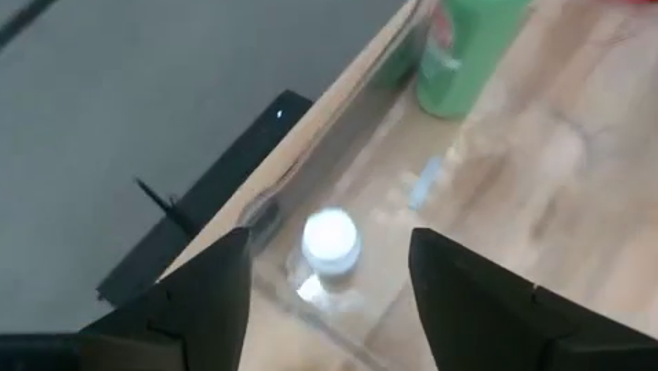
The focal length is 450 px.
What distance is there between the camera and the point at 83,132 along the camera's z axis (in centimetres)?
127.8

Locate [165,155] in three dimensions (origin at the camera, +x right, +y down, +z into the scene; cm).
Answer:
(-47.0, -8.5, 124.8)

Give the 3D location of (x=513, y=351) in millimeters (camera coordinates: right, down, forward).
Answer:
(28, 25, 70)

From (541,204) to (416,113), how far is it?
4.52 inches

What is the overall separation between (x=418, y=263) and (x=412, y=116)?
27.5 centimetres

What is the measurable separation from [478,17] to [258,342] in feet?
0.824

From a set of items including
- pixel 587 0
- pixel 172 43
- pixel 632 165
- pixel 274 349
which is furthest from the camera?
pixel 172 43

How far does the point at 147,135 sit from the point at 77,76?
335mm

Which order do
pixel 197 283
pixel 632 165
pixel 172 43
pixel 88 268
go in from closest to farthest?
pixel 197 283 → pixel 632 165 → pixel 88 268 → pixel 172 43

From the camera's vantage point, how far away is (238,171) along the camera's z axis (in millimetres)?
730

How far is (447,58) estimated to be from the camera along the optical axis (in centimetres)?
28.4

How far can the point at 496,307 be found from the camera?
74 millimetres

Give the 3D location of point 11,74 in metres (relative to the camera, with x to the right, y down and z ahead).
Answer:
(-1.027, -0.357, 1.353)

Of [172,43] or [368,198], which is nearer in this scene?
[368,198]

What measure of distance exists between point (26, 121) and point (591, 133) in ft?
4.861

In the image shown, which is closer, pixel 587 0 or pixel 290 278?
pixel 290 278

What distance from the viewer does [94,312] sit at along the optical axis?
111.2 centimetres

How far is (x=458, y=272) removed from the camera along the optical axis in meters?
0.085

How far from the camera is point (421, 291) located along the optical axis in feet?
0.330

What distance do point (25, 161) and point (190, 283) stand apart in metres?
1.475

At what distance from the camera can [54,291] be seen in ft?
3.708

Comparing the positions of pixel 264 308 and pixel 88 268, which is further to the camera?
pixel 88 268

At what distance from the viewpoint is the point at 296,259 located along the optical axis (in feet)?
1.084
